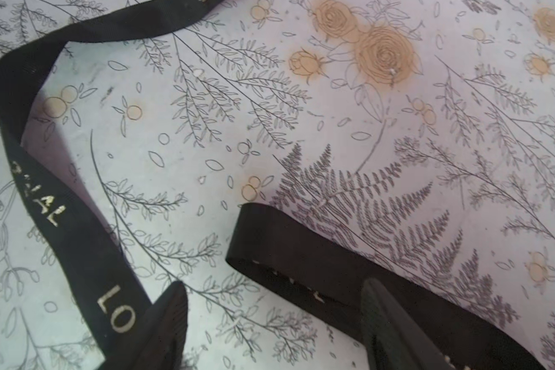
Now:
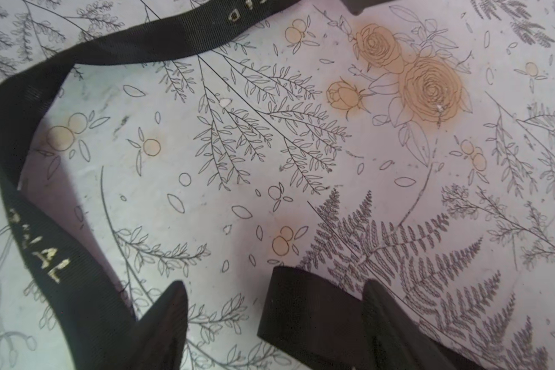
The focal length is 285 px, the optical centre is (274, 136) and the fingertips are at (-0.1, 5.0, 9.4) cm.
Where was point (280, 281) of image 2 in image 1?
[247, 215]
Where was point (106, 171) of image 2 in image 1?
[95, 133]
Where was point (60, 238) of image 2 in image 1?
[57, 188]
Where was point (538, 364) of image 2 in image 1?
[483, 289]
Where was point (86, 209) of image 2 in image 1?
[79, 165]
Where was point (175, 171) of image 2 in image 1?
[155, 132]
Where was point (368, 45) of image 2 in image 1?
[327, 18]
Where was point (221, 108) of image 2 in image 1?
[194, 77]
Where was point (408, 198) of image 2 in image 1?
[364, 149]
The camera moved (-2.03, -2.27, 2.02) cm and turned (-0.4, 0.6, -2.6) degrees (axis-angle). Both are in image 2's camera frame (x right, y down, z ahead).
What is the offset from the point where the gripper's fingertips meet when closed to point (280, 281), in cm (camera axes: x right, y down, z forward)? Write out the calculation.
Match in image 1: (247, 215)
Lens distortion: small
Without the rotation = (247, 215) rotated by (0.4, -0.6, 2.6) degrees = (241, 212)
Shift in y = 212 - 281 = -69 px
Pixels from centre = 212 - 136 = 76 px
Depth = (focal length * move down - pixels from centre * move ahead) / shift = (285 * (-2.27) - 76 * 2.02) / (-69) = (-646.95 - 153.52) / (-69) = -800.47 / (-69) = 11.6 cm
Right of the camera: about 0.2 cm
Down from the camera: about 5.6 cm
Offset = (right, down, depth) - fingertips = (0.2, 5.6, 11.6) - (-0.1, 5.0, 9.4) = (0.3, 0.6, 2.2) cm
Is that point where the fingertips would close? no
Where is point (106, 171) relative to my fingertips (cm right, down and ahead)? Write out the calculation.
Match in image 1: (95, 133)
Lens distortion: small
Without the rotation = (95, 133) rotated by (0.4, -0.6, 2.6) degrees = (91, 123)
Shift in y = 123 - 171 = -48 px
Pixels from centre = 123 - 136 = -13 px
Depth = (focal length * move down - pixels from centre * move ahead) / shift = (285 * (-2.27) - (-13) * 2.02) / (-48) = (-646.95 - (-26.26)) / (-48) = -620.69 / (-48) = 12.9 cm
Right of the camera = (x - centre x) * depth / focal length = (106 - 274) * 12.9 / 285 = -7.6 cm
Down from the camera = (y - centre y) * depth / focal length = (171 - 136) * 12.9 / 285 = 1.6 cm
Offset = (right, down, depth) - fingertips = (-7.6, 1.6, 12.9) - (-0.1, 5.0, 9.4) = (-7.5, -3.4, 3.5) cm
Is that point where the fingertips would close? no
